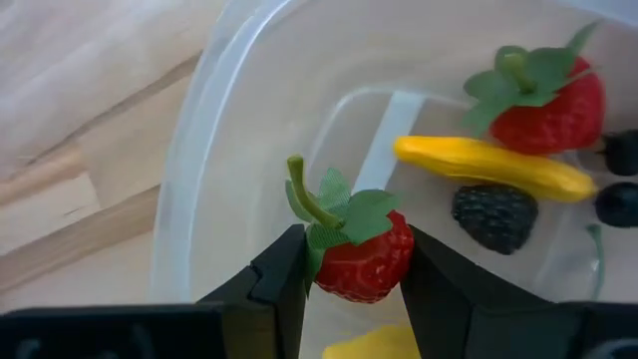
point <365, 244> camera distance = 9.2 centimeters
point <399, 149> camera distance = 13.4 centimeters
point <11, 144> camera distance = 21.2 centimeters
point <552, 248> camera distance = 13.7 centimeters
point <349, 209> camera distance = 10.2 centimeters
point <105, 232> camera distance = 20.0 centimeters
